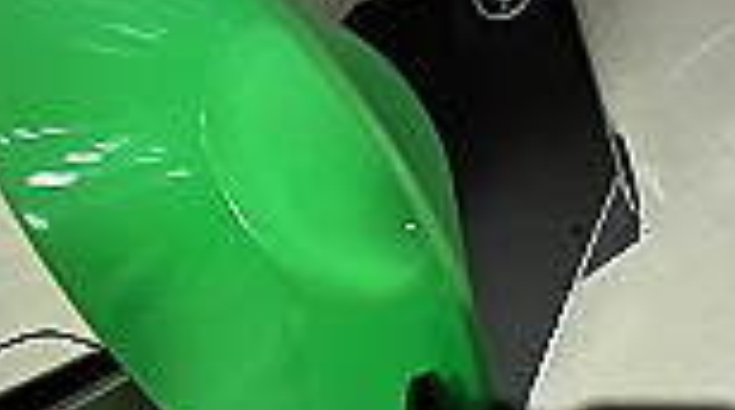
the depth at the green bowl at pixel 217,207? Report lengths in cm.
20.9

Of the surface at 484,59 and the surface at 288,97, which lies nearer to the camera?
surface at 288,97

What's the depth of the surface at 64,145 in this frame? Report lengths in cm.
19.1

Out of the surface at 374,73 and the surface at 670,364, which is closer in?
surface at 374,73

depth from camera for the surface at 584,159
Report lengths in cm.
40.0

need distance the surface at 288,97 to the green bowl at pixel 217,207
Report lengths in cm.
6.9

